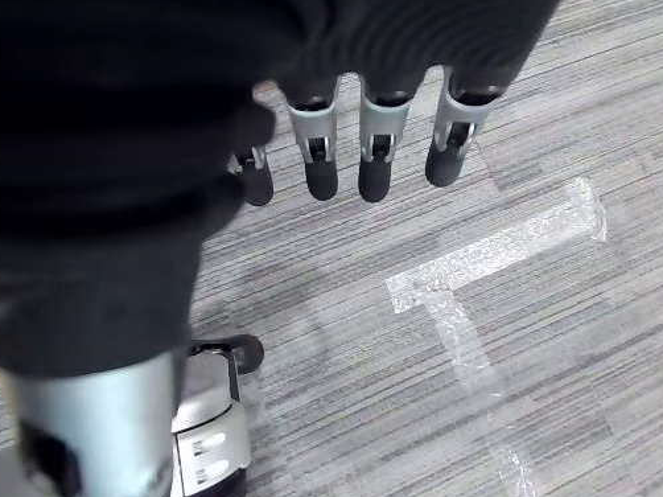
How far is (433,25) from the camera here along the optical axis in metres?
0.08

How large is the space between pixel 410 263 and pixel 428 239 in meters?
0.05

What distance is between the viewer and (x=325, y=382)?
0.56 meters

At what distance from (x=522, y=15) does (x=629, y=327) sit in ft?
2.33

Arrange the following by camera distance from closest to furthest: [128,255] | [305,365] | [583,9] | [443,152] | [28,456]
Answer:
[128,255] < [28,456] < [443,152] < [305,365] < [583,9]

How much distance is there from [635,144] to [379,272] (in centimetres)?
48.9

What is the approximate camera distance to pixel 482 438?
1.893 feet

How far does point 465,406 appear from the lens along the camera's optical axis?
0.58m

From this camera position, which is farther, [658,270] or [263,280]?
[658,270]

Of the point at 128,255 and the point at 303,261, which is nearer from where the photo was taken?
the point at 128,255

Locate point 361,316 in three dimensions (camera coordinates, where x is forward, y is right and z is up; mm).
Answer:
(582, 41, -96)

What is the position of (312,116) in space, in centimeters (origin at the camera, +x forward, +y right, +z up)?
(13.5, -0.6, 4.2)

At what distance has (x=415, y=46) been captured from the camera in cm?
8.6

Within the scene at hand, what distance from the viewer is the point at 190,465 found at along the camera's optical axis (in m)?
0.24

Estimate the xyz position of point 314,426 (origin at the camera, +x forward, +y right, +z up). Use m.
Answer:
(0.545, -0.022, -0.236)

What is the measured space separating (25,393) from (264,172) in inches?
4.38

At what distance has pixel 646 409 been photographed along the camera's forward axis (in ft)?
2.04

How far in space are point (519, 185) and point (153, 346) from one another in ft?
2.22

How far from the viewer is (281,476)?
528 millimetres

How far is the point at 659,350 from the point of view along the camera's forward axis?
0.64 meters

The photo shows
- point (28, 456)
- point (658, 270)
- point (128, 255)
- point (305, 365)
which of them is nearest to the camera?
point (128, 255)

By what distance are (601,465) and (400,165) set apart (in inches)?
20.37

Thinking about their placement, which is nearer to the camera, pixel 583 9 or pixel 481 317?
pixel 481 317
